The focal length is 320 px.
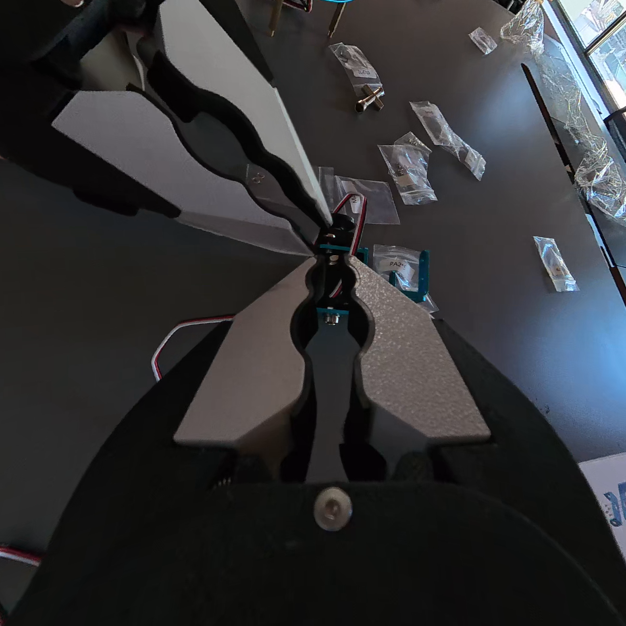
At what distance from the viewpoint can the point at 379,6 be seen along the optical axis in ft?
1.170

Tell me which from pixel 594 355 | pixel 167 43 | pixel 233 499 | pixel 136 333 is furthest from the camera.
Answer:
pixel 594 355

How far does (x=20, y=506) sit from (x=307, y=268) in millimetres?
140

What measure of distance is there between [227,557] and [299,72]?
33.0cm

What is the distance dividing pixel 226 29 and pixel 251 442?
0.138 meters

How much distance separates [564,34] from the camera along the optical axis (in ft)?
10.217

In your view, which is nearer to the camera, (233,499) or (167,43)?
(233,499)

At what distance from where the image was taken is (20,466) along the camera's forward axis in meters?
0.140

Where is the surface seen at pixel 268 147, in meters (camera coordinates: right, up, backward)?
(-0.018, 0.068, -0.127)

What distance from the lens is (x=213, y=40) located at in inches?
4.31

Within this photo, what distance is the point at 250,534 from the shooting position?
0.051 metres

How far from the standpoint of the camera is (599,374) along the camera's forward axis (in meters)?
0.284

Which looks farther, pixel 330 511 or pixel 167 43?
pixel 167 43

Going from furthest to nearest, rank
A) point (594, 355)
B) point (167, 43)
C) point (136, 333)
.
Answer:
point (594, 355) > point (136, 333) > point (167, 43)

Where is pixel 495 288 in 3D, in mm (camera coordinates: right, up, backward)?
(163, 23, -270)

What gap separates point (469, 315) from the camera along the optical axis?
0.249 metres

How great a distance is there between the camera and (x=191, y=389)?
79mm

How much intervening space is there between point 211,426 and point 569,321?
0.349 meters

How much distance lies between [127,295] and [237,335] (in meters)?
0.107

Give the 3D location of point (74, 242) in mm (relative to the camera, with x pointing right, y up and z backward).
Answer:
(-119, 37, -169)

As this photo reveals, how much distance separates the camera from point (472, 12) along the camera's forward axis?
46.2 centimetres

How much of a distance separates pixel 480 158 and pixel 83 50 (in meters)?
0.353
